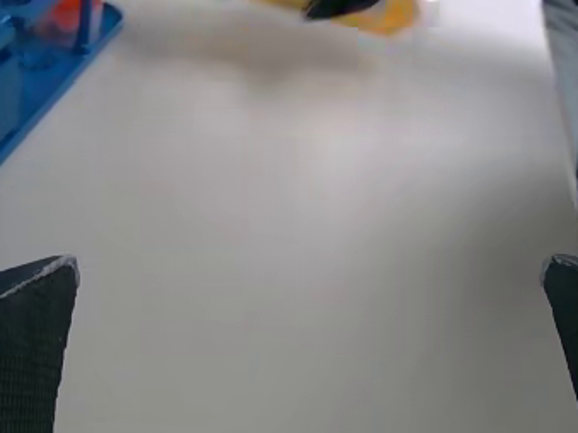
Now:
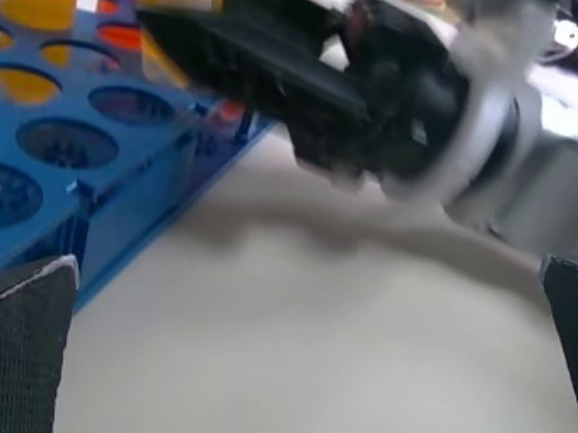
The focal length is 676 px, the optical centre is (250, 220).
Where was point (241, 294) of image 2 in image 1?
[96, 216]
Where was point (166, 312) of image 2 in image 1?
[13, 250]
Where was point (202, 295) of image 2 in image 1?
[52, 225]
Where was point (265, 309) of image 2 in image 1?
[124, 227]
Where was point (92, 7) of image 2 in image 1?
out of view
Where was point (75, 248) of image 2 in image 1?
out of view
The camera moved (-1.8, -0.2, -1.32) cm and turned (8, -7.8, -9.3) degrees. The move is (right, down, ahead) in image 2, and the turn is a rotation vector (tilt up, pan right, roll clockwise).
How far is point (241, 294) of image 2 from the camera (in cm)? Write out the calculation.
Same point in image 1: (96, 216)
Lens distortion: small
With the camera's turn undone = (96, 216) rotated by (-8, 7.8, 9.3) degrees = (185, 293)
Disparity in x = 185 - 241 = -56 px
Pixels from centre = 185 - 250 = -65 px
Depth = (focal length · move right - pixels from centre · move ahead) / disparity = (676 · (-1.8) - (-65) · (-1.32)) / (-56) = (-1216.8 - 85.8) / (-56) = -1302.6 / (-56) = 23.3 cm
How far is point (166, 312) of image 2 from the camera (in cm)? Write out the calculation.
Same point in image 1: (13, 250)
Lens distortion: small
With the camera's turn undone = (13, 250) rotated by (-8, 7.8, 9.3) degrees = (101, 312)
Disparity in x = 101 - 166 = -65 px
Pixels from centre = 101 - 250 = -149 px
Depth = (focal length · move right - pixels from centre · move ahead) / disparity = (676 · (-1.8) - (-149) · (-1.32)) / (-65) = (-1216.8 - 196.68) / (-65) = -1413.48 / (-65) = 21.7 cm
